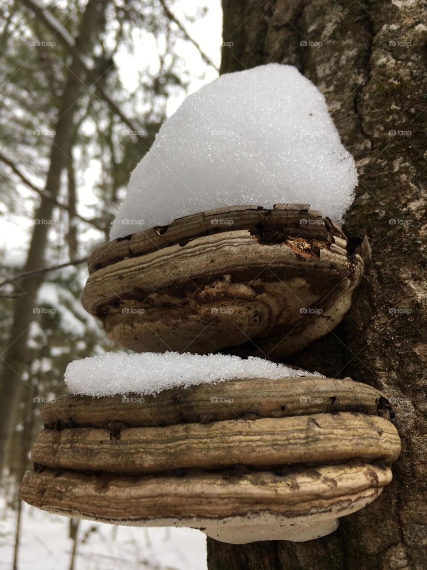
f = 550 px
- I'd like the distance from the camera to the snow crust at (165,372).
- It's roughly 22.1 centimetres from the lens.
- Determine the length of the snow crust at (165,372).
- Maybe 10.5 centimetres.
